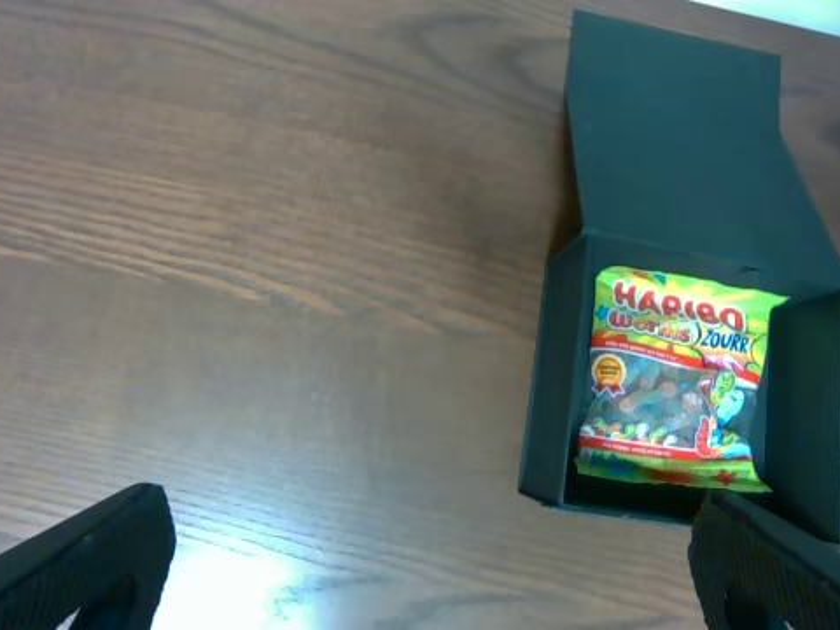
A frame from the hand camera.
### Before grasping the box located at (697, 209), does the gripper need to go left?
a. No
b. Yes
a

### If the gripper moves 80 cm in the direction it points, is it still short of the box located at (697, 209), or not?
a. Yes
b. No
b

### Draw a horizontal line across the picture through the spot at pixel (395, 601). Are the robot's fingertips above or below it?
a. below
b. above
b

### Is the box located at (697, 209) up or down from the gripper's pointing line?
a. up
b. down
b

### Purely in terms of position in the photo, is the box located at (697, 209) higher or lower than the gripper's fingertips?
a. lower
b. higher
b

